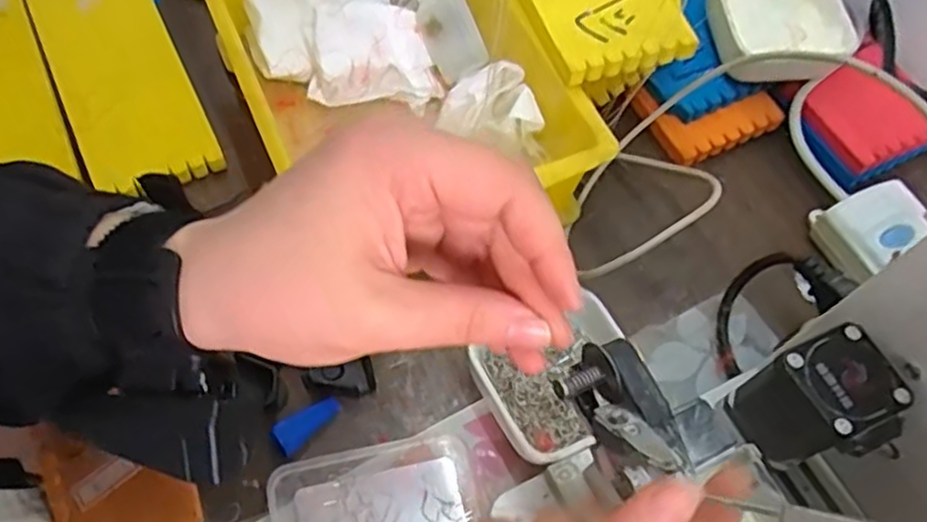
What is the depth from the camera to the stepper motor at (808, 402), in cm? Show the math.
Edge pixels: (765, 461), (891, 363)
Actual size across the view ~ 7.1 cm
Size in pixels = sqrt((891 - 765)**2 + (461 - 363)**2) = 160 px
Focal length ~ 710 px
Depth = focal length * actual size / size in pixels = 710 * 7.1 / 160 = 31.5 cm
